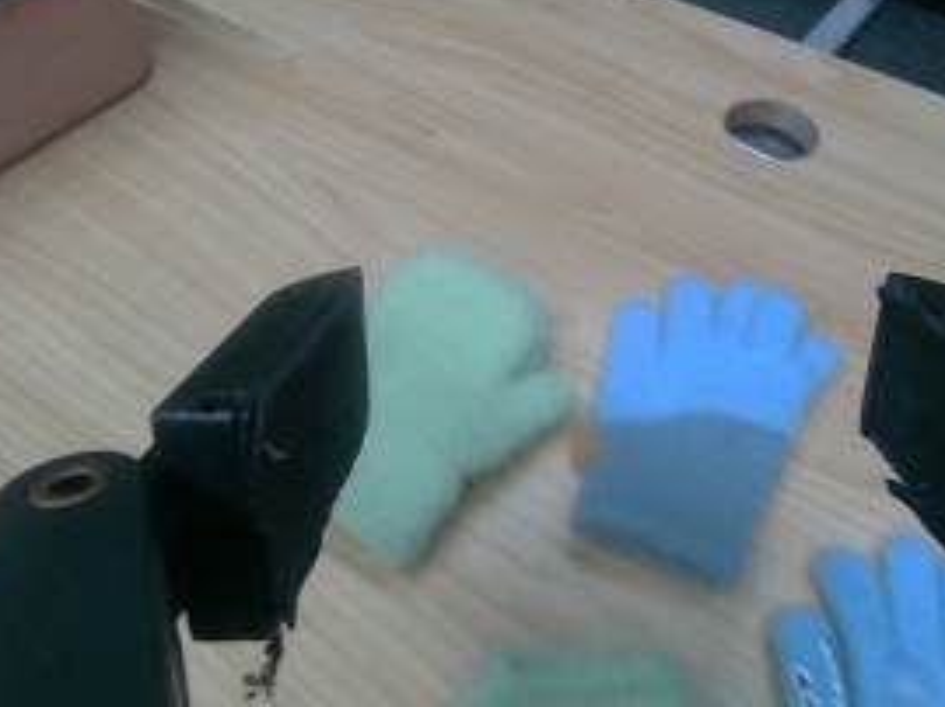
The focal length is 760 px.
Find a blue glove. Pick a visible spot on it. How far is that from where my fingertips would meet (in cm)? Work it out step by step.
Where the fingertips would meet: at (601, 330), depth ≈ 11.2 cm
Blue glove: at (719, 369), depth ≈ 28.9 cm
Ahead = object depth - fingertip depth = 28.9 - 11.2 = 17.7 cm
Right of the fingertips ≈ 5.9 cm
Down from the fingertips ≈ 2.5 cm
Distance = sqrt(ahead^2 + right^2 + down^2) = sqrt(17.7^2 + 5.9^2 + 2.5^2) = 18.8 cm
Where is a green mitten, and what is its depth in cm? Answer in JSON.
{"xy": [467, 393], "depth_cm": 26.8}
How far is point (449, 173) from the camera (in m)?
0.366
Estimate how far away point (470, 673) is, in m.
0.230
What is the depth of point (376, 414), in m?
0.264
